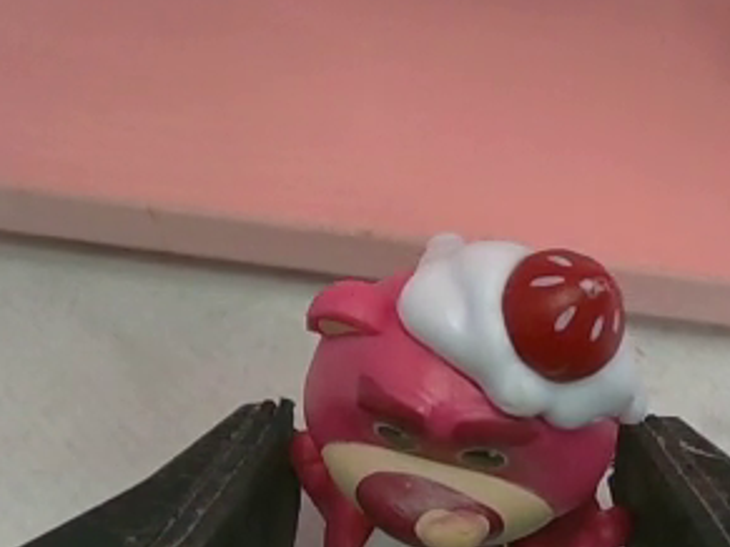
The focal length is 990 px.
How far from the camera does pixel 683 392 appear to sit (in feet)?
0.59

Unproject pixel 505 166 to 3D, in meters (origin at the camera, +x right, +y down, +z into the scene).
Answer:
(0.025, -0.019, 0.173)

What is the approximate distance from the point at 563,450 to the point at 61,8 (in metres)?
0.14

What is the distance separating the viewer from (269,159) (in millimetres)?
176

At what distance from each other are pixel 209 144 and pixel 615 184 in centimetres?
7.2

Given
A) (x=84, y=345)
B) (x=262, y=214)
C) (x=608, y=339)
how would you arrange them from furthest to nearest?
1. (x=84, y=345)
2. (x=262, y=214)
3. (x=608, y=339)

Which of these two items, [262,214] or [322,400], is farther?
[262,214]

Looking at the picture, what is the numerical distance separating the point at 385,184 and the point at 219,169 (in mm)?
29

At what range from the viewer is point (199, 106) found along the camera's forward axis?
0.18m

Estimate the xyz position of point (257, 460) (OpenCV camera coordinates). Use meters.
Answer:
(-0.013, 0.023, 0.125)

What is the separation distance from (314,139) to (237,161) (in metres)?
0.01

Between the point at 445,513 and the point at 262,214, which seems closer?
the point at 445,513

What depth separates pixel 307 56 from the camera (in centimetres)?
18.7

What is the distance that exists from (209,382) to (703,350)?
3.68 inches

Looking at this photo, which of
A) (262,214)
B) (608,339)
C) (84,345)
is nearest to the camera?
(608,339)

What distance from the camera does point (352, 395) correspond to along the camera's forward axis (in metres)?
0.11

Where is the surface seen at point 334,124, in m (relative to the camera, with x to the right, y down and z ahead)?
(-0.005, -0.027, 0.179)

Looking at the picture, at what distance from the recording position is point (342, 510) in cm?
12.6

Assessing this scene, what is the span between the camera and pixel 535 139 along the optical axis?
0.577 ft

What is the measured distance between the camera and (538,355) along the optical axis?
0.10 m

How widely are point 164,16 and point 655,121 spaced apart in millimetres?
95

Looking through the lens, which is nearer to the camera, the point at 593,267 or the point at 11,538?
the point at 593,267

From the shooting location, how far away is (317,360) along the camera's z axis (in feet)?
0.38
